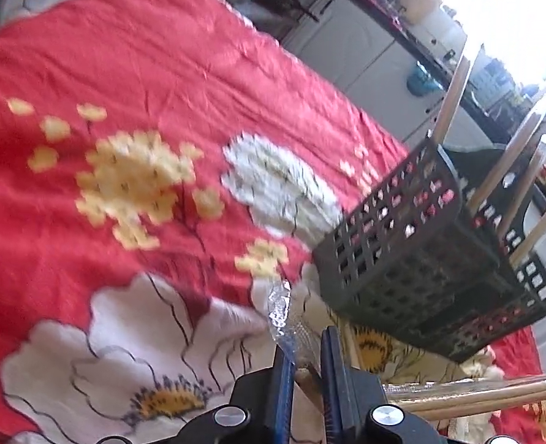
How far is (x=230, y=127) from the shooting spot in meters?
0.306

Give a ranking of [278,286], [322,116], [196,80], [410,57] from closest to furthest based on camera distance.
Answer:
[278,286], [196,80], [322,116], [410,57]

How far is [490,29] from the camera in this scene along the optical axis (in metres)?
1.954

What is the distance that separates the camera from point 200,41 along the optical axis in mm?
381

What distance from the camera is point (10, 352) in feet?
0.354

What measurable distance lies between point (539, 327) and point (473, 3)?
215.9 cm

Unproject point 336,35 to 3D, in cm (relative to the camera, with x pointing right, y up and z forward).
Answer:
(31.2, 97.5, 178.4)

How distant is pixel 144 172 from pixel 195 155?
0.045 meters

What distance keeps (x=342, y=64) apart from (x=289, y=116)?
1653 mm

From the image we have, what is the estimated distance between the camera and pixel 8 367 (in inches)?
4.13

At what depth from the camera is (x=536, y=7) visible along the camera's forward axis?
1.766 meters

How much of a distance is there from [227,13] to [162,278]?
47.3cm

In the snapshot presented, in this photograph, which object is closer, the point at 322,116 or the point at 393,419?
the point at 393,419

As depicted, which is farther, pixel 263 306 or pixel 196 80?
pixel 196 80

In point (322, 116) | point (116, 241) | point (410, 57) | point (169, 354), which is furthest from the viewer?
point (410, 57)

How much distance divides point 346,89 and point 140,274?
1.943m

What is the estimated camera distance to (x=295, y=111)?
415 millimetres

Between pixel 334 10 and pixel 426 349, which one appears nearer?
pixel 426 349

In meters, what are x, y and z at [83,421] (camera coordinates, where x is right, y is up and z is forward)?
(-0.073, -0.072, 0.114)

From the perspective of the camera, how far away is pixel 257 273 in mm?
218

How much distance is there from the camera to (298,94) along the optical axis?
465 mm

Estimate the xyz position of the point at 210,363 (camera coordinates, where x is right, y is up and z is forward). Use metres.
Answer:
(-0.029, -0.064, 0.164)

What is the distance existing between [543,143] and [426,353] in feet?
0.611
